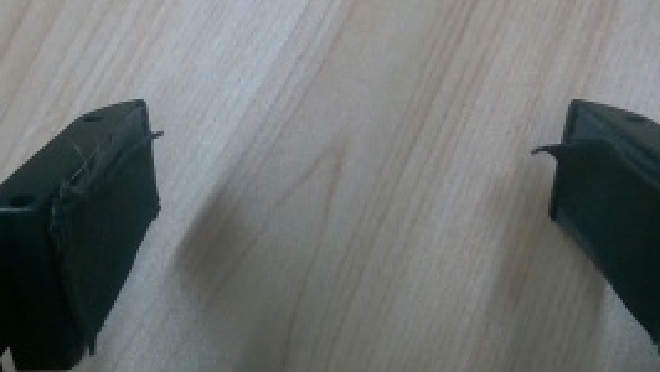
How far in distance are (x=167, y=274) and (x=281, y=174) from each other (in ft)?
0.10

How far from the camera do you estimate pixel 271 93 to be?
118 mm

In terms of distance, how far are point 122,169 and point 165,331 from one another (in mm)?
38

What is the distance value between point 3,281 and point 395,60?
8.4 cm

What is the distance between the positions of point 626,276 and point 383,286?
42 mm

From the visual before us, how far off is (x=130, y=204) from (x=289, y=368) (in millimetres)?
42

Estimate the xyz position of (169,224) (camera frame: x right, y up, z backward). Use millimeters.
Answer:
(-33, -8, -112)

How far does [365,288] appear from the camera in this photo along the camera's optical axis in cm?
10.5

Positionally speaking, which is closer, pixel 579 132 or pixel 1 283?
pixel 1 283

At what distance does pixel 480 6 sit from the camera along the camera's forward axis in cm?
11.9

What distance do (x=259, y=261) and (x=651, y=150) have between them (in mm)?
70

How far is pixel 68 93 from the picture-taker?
4.82 inches

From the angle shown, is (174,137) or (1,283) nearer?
(1,283)

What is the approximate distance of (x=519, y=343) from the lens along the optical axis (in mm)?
100

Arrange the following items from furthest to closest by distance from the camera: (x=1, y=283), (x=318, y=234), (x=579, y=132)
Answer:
(x=318, y=234)
(x=579, y=132)
(x=1, y=283)

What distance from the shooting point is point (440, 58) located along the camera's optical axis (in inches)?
4.57

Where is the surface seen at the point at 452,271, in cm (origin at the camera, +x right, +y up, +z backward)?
(2.3, -1.6, -10.5)

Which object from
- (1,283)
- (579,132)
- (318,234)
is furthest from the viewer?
(318,234)

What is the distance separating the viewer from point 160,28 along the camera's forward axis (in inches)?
4.92

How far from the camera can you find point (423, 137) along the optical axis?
0.11 m

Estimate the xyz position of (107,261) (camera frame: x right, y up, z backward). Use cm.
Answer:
(-3.3, -1.1, -7.9)

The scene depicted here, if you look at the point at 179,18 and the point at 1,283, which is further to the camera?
the point at 179,18

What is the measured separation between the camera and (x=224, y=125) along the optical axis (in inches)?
4.59
